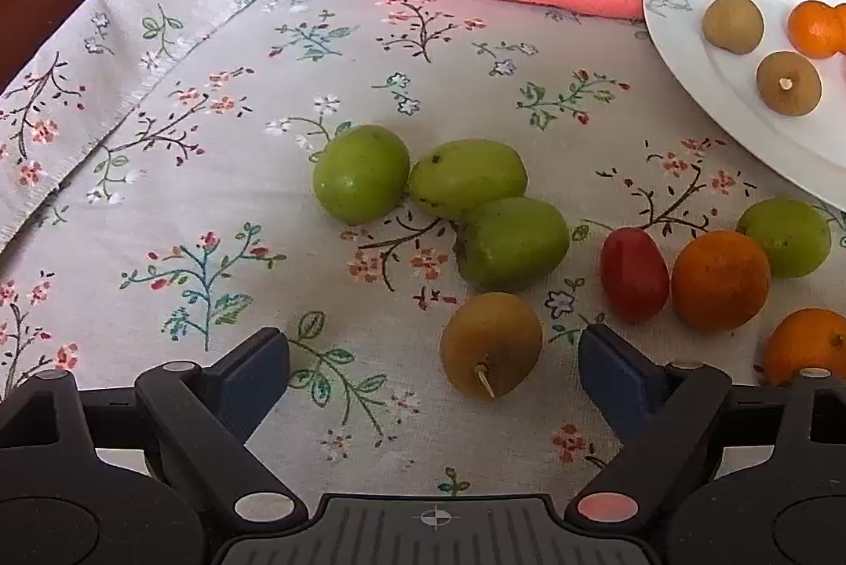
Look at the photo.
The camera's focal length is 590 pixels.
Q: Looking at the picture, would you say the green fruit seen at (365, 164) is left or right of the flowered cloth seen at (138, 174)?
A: right
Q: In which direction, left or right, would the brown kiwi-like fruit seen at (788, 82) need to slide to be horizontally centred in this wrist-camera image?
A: left
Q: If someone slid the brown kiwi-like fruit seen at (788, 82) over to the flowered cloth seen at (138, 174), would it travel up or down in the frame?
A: down
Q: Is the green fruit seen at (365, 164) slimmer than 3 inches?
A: Yep.
